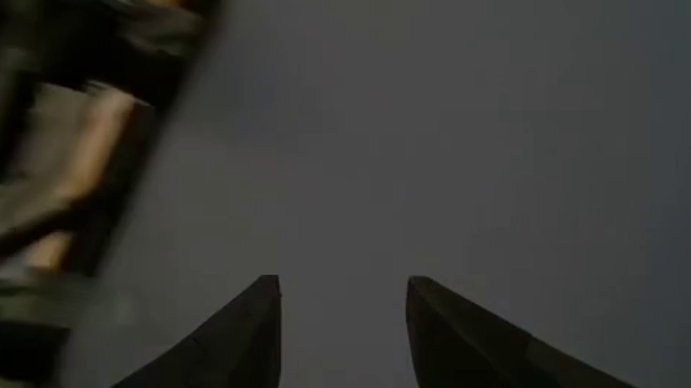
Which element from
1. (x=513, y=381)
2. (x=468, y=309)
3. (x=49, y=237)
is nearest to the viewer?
(x=513, y=381)

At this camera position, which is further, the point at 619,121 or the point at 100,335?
the point at 100,335

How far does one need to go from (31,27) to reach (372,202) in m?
0.36

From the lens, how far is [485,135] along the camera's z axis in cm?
30.7

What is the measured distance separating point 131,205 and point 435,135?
14.21 inches

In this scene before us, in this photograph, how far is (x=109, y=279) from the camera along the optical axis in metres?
0.51

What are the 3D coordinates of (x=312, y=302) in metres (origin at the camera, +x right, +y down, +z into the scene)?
(-0.025, 0.080, 0.348)

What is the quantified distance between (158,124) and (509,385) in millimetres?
533

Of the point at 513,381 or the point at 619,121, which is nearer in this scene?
the point at 513,381

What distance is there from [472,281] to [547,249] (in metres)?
0.04

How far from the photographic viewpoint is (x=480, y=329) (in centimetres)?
7.9

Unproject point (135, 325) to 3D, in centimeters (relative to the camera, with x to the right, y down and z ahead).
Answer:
(-21.2, 13.3, 46.0)

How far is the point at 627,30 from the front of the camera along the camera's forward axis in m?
0.28

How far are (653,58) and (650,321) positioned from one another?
13.7cm

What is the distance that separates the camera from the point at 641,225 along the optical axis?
0.818ft

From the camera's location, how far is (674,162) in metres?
0.25

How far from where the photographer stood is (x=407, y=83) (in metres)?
0.35

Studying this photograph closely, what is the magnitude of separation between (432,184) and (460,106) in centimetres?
5.4

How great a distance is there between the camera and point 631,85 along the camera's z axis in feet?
0.89

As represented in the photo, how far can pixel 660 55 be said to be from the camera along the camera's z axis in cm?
26.6

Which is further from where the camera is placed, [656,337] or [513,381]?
[656,337]

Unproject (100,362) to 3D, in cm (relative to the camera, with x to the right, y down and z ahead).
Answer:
(-26.1, 17.9, 47.8)

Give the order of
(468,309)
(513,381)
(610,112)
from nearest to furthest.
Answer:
(513,381)
(468,309)
(610,112)
